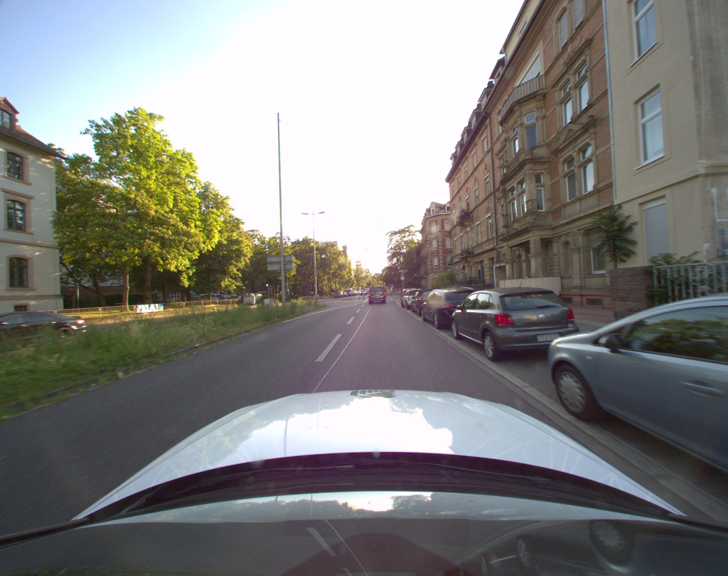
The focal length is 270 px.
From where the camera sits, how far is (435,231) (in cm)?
5465

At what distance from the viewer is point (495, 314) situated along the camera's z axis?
546 cm

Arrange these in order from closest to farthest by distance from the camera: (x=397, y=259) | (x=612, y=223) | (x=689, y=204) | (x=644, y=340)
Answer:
(x=644, y=340) → (x=689, y=204) → (x=612, y=223) → (x=397, y=259)

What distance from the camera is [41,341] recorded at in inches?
248

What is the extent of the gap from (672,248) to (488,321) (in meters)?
8.32

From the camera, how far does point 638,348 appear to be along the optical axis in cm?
262

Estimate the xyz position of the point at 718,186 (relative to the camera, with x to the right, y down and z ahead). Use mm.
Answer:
(10332, -2919, 8067)

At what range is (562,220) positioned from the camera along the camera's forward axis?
45.8ft

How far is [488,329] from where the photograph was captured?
5.54 metres

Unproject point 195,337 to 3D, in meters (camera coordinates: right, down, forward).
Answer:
(-5.06, 1.46, 7.95)

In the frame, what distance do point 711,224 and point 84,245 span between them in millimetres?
33309

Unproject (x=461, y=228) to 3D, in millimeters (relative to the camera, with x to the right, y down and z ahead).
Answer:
(10290, -6373, 30516)

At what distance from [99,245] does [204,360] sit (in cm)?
2180

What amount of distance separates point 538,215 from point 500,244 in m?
6.91

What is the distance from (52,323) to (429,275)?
181 ft

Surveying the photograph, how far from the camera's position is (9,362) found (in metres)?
5.03

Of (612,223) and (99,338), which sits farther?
(612,223)

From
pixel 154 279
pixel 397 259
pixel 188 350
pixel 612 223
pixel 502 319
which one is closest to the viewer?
pixel 502 319

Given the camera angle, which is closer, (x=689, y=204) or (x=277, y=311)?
(x=689, y=204)

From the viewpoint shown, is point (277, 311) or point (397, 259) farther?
point (397, 259)

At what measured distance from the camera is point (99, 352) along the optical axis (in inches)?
229

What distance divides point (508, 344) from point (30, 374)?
819cm

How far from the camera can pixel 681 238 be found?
8.58 meters
